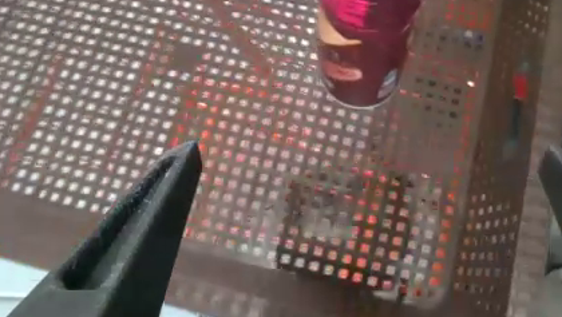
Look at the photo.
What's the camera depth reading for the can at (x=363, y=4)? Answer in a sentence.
The estimated depth of the can at (x=363, y=4) from the camera is 21.7 cm.
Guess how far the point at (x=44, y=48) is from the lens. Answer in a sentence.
From where the picture was taken, the point at (x=44, y=48) is about 38.3 cm away.
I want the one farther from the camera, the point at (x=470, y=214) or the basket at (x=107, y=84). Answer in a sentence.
Ranking the point at (x=470, y=214) and the basket at (x=107, y=84) by depth, the farther comes out as the basket at (x=107, y=84).
